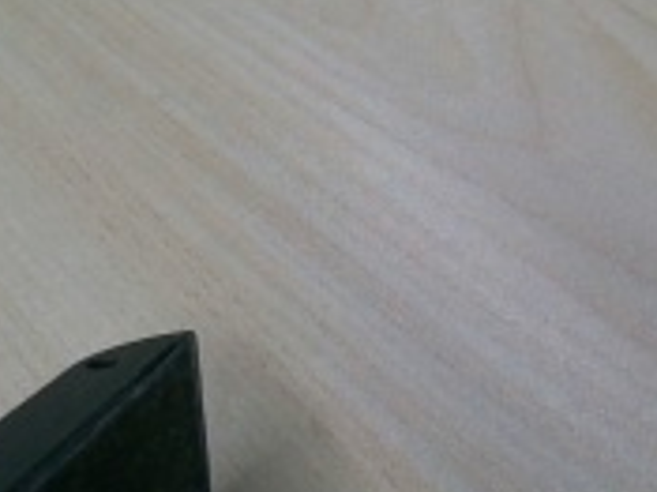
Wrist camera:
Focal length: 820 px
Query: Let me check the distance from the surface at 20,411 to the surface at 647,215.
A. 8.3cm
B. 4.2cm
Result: A
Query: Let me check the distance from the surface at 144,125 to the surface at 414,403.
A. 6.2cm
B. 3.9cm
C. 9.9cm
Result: A
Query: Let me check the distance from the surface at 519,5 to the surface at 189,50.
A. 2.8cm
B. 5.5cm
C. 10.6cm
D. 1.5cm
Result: B
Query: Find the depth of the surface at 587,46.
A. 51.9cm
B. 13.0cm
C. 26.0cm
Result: B
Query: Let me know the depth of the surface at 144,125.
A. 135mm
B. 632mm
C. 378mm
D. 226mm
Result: A
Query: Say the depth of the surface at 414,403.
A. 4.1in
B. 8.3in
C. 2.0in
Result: A
